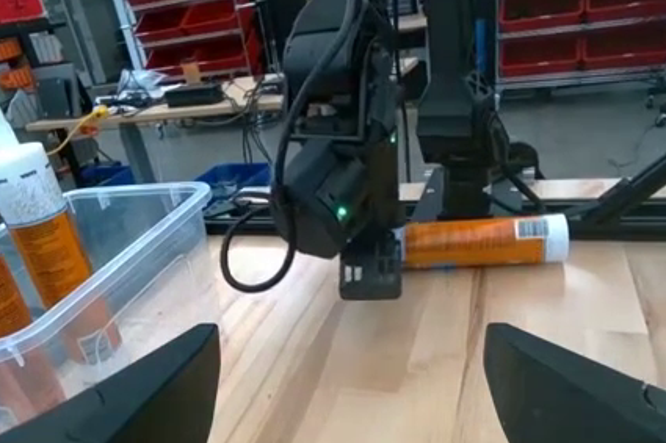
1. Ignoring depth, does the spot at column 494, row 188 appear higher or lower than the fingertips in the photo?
higher
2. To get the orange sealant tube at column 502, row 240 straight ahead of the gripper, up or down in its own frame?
down
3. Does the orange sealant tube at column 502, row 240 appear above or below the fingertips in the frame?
above
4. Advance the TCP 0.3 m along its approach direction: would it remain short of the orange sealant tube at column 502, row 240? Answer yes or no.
yes
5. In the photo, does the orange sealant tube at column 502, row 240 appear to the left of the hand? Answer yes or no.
no
